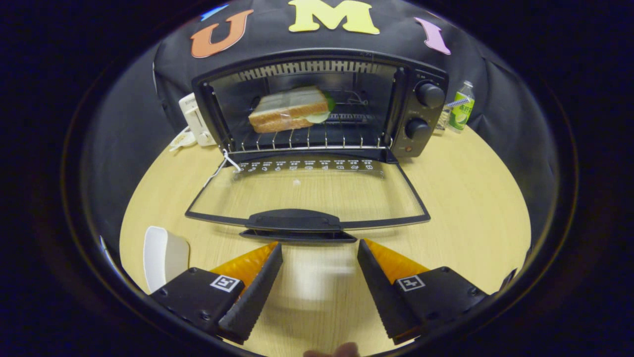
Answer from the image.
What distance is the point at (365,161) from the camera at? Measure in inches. 9.4 inches
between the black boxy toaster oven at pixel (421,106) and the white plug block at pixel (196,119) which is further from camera The white plug block
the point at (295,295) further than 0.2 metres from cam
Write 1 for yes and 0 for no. 0
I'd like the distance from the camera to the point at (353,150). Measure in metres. 0.231 metres
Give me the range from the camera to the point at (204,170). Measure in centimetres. 24.3 centimetres
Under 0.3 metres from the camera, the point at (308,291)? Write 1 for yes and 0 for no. 1
